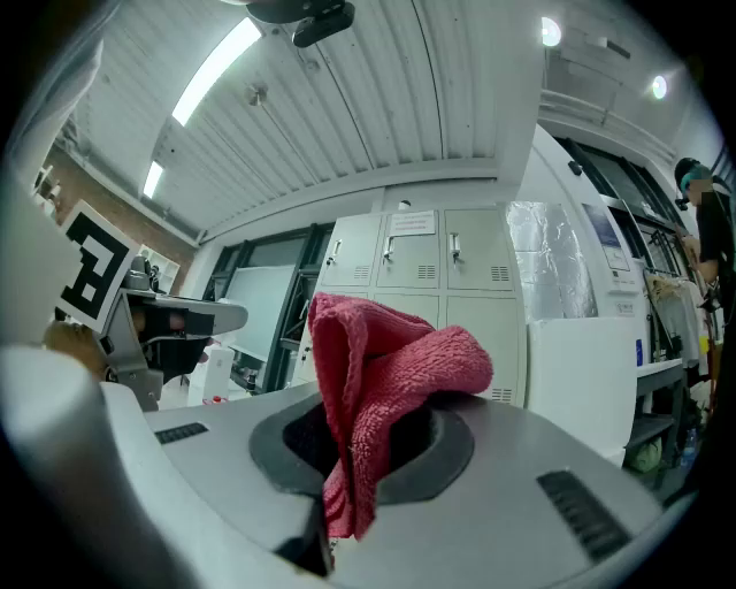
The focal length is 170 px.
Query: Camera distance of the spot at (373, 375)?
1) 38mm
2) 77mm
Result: 2
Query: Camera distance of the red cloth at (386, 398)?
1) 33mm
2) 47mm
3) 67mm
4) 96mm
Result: 3
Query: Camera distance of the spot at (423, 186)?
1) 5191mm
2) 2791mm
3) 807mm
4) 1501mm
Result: 4
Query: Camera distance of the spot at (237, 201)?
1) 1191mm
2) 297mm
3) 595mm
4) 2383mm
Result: 4
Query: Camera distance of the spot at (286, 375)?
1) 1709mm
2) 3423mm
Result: 1
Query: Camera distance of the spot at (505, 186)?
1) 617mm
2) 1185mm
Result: 2
